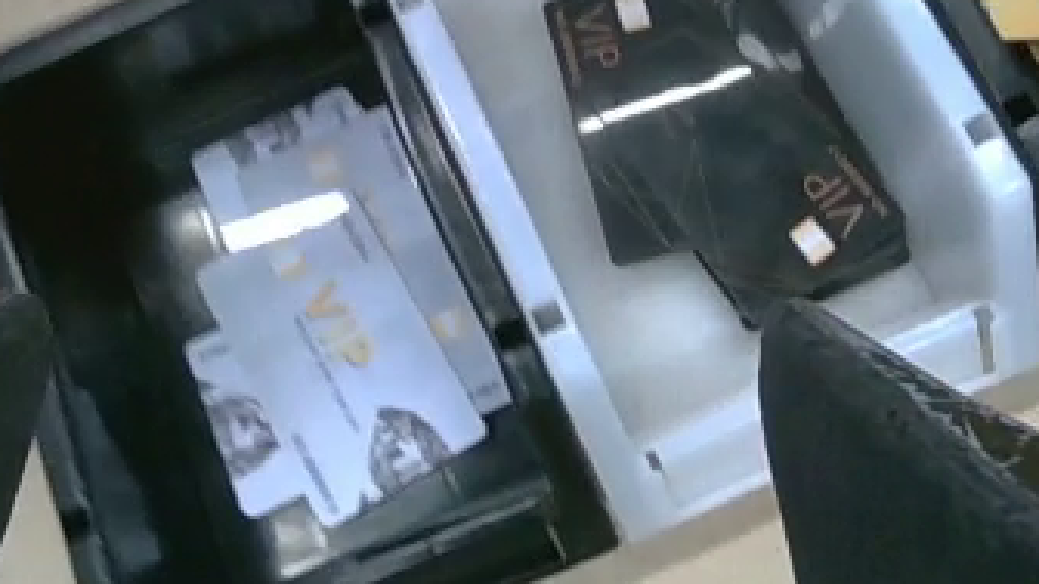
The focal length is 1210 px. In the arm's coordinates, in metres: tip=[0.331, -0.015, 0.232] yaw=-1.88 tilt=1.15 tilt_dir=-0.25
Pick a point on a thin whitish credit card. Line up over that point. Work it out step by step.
Thin whitish credit card: pixel (320, 316)
Spot straight below the gripper: (515, 414)
Error right in the image ≈ -0.063 m
Error up in the image ≈ 0.033 m
Image right, in the arm's axes = (cos(yaw), sin(yaw)) = (cos(-1.88), sin(-1.88)) = (-0.304, -0.953)
Image up, in the arm's axes = (-sin(yaw), cos(yaw)) = (0.953, -0.304)
Move = error right · image right + error up · image up = -0.063 · (-0.304, -0.953) + 0.033 · (0.953, -0.304) = (0.051, 0.050) m
Goal = tip + move = (0.331, -0.015) + (0.051, 0.050) = (0.382, 0.035) m
Length of the move = √(0.051² + 0.050²) = 0.071 m
Lined up to begin with (within 0.02 m)? 0.071 ≥ 0.02, so no
